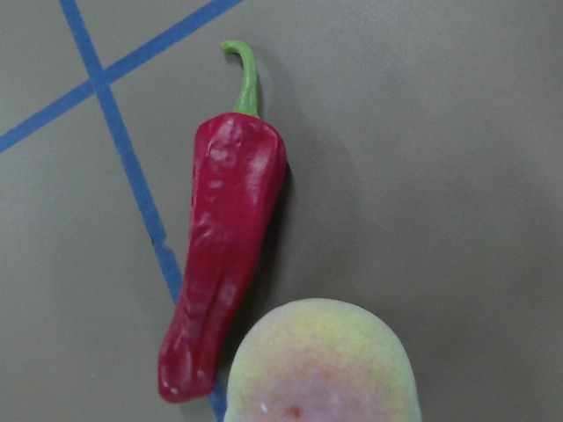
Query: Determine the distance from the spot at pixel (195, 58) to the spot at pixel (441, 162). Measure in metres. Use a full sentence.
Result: From the spot at pixel (195, 58) to the spot at pixel (441, 162) it is 0.14 metres.
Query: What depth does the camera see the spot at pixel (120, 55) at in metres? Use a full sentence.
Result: From the viewpoint of this photo, the spot at pixel (120, 55) is 0.23 metres away.
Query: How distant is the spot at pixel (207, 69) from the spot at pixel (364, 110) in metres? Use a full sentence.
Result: From the spot at pixel (364, 110) to the spot at pixel (207, 69) it is 0.09 metres.
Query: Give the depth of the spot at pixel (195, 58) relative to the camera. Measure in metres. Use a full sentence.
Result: From the viewpoint of this photo, the spot at pixel (195, 58) is 0.22 metres away.
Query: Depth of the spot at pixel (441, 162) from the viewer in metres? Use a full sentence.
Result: The distance between the camera and the spot at pixel (441, 162) comes out to 0.18 metres.
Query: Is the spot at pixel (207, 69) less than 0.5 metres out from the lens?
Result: yep
